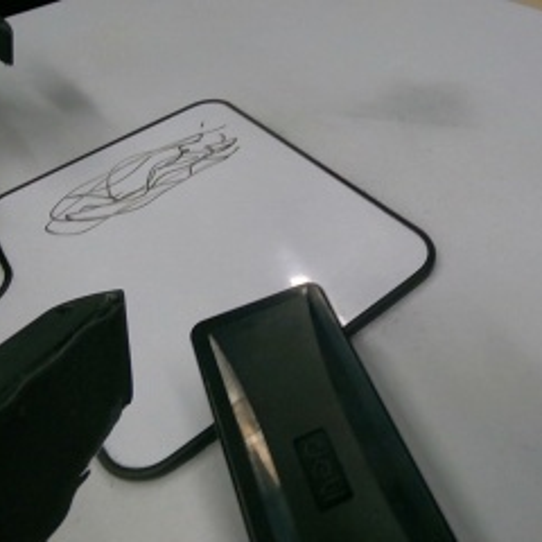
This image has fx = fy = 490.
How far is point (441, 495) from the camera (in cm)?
15.5
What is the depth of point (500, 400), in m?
0.174
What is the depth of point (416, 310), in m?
0.203
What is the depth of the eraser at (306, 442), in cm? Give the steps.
Real size ≈ 4.7 cm
Opposite edges: (233, 479), (383, 404)
Apparent size = √((383 − 233)² + (479 − 404)²) = 168 px
Distance = focal length × real size / apparent size = 490 × 4.7 / 168 = 13.7 cm
